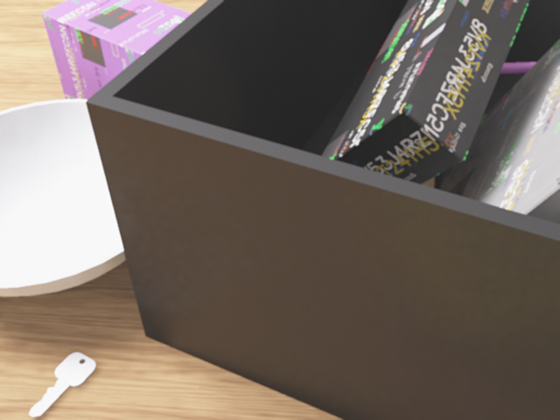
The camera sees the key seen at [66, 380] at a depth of 0.413 metres.
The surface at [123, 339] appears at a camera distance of 0.436 metres.
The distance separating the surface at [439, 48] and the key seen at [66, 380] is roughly 0.273 metres.
